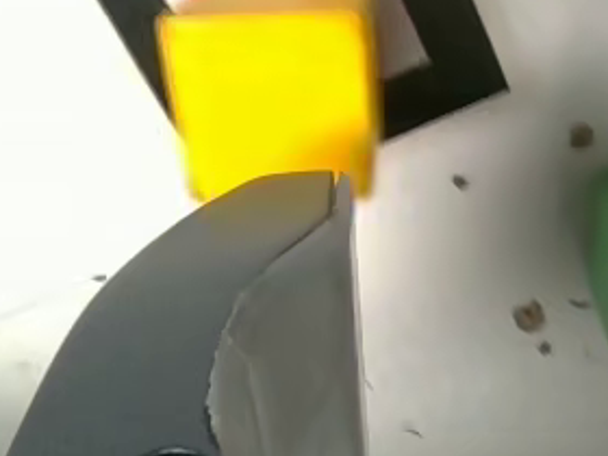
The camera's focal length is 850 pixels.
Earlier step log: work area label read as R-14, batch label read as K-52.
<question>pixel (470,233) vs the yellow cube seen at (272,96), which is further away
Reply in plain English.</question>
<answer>Between the yellow cube seen at (272,96) and pixel (470,233), the one that lies farther from the camera is pixel (470,233).</answer>
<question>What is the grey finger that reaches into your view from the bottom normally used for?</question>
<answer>Gripping objects</answer>
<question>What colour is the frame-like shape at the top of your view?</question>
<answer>The frame-like shape is black.</answer>
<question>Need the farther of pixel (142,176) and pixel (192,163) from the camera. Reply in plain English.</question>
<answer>Comparing how far pixel (142,176) and pixel (192,163) are from the camera, the farther is pixel (142,176).</answer>
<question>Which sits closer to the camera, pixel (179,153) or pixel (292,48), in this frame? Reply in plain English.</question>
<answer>Of pixel (179,153) and pixel (292,48), nearest the camera position is pixel (292,48).</answer>
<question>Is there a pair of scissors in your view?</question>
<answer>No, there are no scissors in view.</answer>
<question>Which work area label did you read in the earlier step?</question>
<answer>The work area label read earlier was R-14.</answer>
